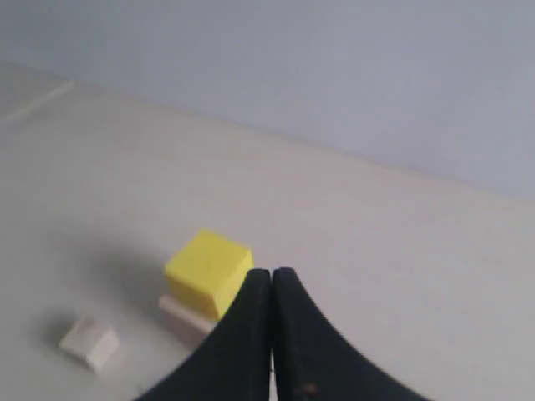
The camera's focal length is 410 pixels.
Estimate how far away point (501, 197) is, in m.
0.600
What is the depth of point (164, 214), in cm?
62.3
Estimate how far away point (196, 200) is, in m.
0.639
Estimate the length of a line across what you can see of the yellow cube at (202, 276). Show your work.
Physical size ≈ 8.1 cm
Edges: (185, 306), (225, 238)
Size in pixels = √((225 - 185)² + (306 - 238)²) = 79 px
